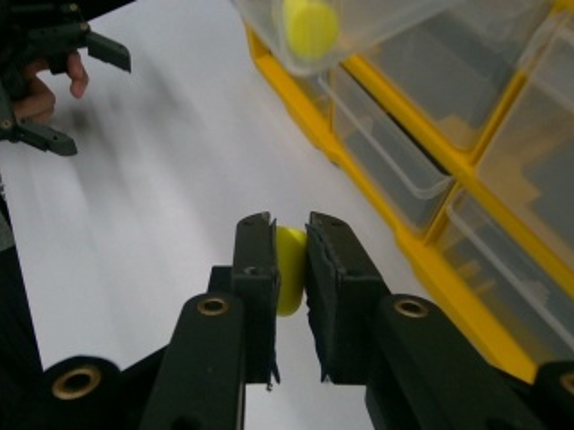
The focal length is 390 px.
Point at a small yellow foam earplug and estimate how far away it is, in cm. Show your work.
Position in the image: (289, 237)
Edges: (291, 228), (291, 314)
Span in the image = 314 - 228 = 86 px
True span ~ 2.1 cm
Distance = focal length * true span / span in the image = 390 * 2.1 / 86 = 9.5 cm
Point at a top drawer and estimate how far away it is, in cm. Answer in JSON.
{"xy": [556, 162], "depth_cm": 14.2}
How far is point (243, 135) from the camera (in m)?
0.377
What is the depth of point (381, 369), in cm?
6.8
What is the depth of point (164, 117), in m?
0.407
